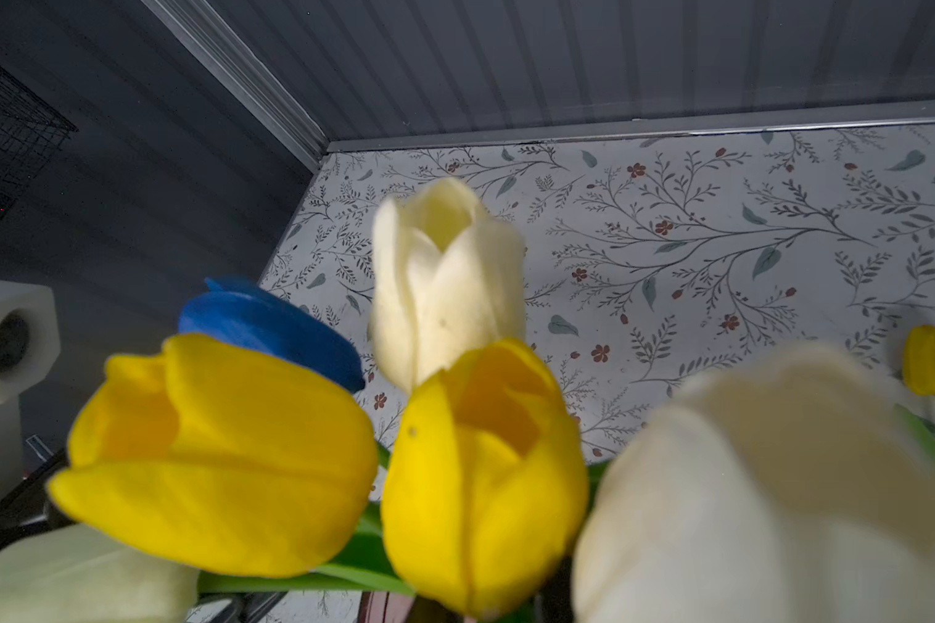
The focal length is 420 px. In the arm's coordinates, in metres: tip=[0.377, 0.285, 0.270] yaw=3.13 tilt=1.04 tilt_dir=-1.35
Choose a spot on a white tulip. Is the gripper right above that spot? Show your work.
White tulip: pixel (73, 606)
Going straight down, the gripper lands at: (633, 565)
Error right in the image ≈ -0.083 m
Error up in the image ≈ -0.012 m
Image right, in the arm's axes = (cos(yaw), sin(yaw)) = (cos(3.13), sin(3.13)) = (-1.000, 0.012)
Image up, in the arm's axes = (-sin(yaw), cos(yaw)) = (-0.012, -1.000)
Move = error right × image right + error up × image up = -0.083 × (-1.000, 0.012) + (-0.012) × (-0.012, -1.000) = (0.083, 0.011) m
Goal = tip + move = (0.377, 0.285) + (0.083, 0.011) = (0.460, 0.296) m
Length of the move = √(0.083² + 0.011²) = 0.084 m
Lined up (within 0.02 m)? 0.084 ≥ 0.02, so no
